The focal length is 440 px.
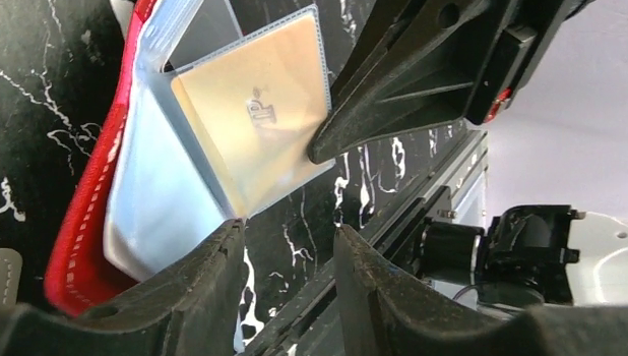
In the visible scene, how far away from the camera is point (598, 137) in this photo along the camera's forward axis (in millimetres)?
605

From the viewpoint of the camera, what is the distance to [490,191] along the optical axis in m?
0.72

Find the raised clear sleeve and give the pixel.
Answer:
[207,75]

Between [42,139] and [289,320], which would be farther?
[289,320]

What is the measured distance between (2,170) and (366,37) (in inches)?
5.79

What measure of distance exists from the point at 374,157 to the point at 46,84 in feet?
0.89

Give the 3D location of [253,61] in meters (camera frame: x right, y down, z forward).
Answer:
(-0.021, -0.041, 0.153)

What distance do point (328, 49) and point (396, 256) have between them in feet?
0.70

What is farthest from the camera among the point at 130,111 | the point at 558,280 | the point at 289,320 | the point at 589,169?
the point at 589,169

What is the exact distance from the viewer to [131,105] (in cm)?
13.1

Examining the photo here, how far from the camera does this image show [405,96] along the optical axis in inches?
7.71

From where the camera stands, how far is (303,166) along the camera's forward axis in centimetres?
20.4

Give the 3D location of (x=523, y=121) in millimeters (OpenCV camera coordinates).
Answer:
(304, -82, 649)

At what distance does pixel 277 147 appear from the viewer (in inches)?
7.30

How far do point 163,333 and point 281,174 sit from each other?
0.14 metres

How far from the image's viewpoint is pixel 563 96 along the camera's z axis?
606 millimetres

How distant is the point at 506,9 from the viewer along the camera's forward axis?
0.564 ft

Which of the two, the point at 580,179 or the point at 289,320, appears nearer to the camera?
the point at 289,320
